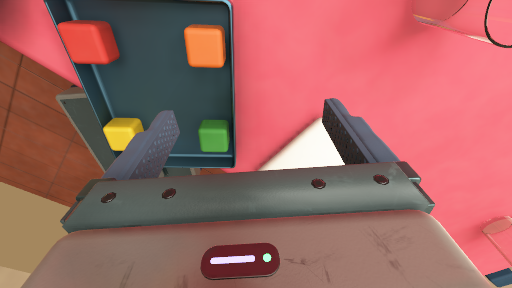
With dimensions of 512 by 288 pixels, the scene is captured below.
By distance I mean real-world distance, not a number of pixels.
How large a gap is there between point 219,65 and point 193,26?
0.045 meters

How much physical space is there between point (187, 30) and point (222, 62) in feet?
0.149

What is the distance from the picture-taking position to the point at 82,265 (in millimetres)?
54

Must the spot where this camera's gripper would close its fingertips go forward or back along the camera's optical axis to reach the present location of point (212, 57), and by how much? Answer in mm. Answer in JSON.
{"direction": "forward", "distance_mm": 69}

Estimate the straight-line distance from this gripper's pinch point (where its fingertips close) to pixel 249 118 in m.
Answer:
0.156

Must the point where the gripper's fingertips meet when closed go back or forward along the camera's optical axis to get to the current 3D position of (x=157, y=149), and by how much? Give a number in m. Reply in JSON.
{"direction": "back", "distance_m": 0.033}

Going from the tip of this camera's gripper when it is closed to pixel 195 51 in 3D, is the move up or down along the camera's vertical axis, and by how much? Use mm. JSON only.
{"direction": "up", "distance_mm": 77}

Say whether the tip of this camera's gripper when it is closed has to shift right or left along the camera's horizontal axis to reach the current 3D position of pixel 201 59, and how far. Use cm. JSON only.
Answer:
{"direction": "left", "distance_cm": 5.4}

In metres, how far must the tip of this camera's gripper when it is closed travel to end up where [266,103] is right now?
0.148

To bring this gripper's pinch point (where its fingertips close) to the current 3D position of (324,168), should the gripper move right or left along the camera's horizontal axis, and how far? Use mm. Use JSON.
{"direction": "right", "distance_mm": 30}

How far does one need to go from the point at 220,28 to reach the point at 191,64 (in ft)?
0.161

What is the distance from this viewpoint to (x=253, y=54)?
265 mm

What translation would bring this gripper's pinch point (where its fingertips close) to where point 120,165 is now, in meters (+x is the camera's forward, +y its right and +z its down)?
(-0.056, -0.062, 0.032)

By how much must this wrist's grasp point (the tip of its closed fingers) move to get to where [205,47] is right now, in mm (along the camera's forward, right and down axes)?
(63, -48, -80)

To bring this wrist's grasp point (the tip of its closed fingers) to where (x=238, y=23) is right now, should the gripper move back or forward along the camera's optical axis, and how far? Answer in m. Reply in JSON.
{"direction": "forward", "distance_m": 0.083}

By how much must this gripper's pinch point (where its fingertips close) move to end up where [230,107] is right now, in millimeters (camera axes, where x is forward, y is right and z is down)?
(141, -31, -31)

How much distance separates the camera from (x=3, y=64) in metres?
0.987

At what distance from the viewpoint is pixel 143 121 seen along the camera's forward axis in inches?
12.33

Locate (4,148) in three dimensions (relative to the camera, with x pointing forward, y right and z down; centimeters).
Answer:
(126.0, -147.7, 2.6)

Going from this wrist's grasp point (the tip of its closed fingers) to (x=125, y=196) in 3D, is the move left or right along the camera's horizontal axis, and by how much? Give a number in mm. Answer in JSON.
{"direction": "left", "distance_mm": 39}
